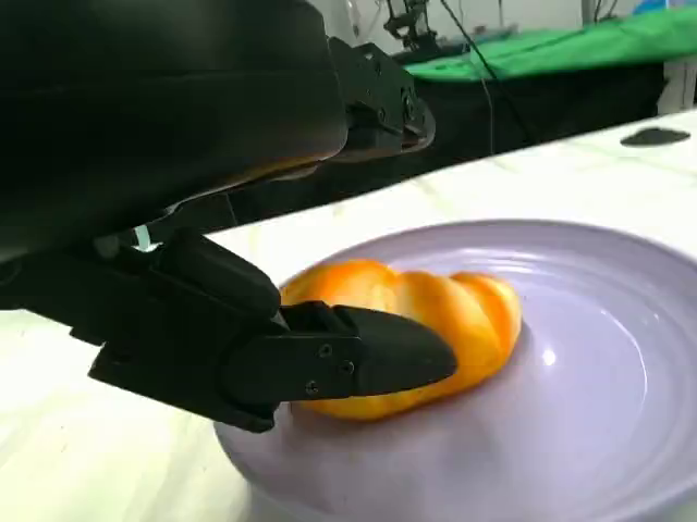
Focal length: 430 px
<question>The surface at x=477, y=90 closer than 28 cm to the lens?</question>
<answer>no</answer>
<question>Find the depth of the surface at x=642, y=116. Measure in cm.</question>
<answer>70.5 cm</answer>
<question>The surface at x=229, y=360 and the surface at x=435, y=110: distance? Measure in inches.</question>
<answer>26.6 in</answer>
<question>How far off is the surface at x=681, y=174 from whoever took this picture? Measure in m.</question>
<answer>0.341 m</answer>
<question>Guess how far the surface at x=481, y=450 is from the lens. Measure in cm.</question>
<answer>14.7 cm</answer>
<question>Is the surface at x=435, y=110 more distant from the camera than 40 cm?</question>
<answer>yes</answer>
